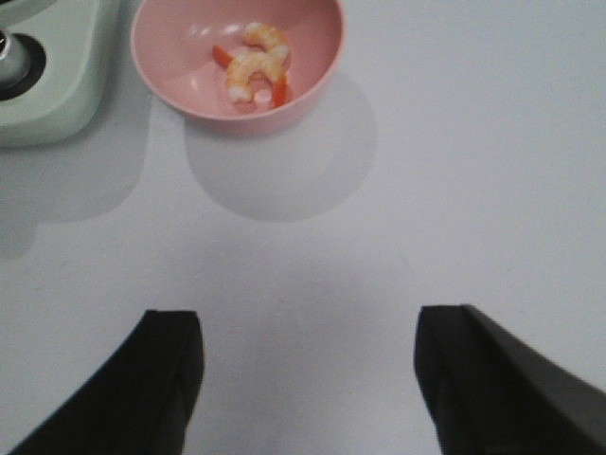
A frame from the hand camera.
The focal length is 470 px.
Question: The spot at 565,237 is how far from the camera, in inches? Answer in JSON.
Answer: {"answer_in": 11.7}

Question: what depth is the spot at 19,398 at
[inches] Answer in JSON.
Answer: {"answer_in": 11.0}

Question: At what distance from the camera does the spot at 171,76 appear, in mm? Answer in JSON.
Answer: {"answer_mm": 316}

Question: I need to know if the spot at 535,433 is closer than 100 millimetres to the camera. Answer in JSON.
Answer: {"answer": true}

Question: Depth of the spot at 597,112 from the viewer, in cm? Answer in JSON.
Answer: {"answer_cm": 32.9}

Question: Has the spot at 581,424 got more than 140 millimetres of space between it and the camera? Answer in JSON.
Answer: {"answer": false}

